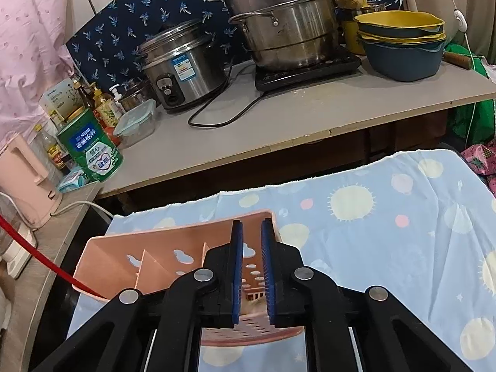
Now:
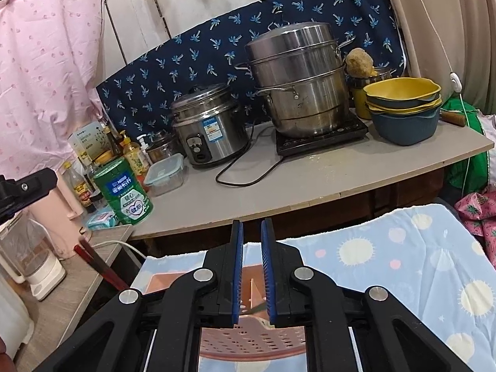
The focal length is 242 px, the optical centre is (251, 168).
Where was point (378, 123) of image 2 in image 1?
[373, 56]
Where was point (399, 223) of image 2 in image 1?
[404, 169]
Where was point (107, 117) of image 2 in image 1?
[79, 72]
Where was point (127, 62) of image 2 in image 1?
[96, 12]
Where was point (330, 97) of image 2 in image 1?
[315, 24]
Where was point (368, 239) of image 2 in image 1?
[366, 187]
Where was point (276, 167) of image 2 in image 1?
[255, 103]
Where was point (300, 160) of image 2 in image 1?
[283, 95]
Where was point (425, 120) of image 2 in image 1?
[427, 54]
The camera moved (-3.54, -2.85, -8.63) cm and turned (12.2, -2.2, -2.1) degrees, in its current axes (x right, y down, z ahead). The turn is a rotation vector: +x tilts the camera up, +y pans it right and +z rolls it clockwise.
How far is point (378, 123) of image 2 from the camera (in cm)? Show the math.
Match in image 1: (373, 56)
Lens distortion: too large to triangulate
Depth ≈ 60.1 cm
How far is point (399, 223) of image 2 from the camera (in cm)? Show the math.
Match in image 1: (404, 169)
Lens distortion: too large to triangulate
Depth ≈ 38.7 cm
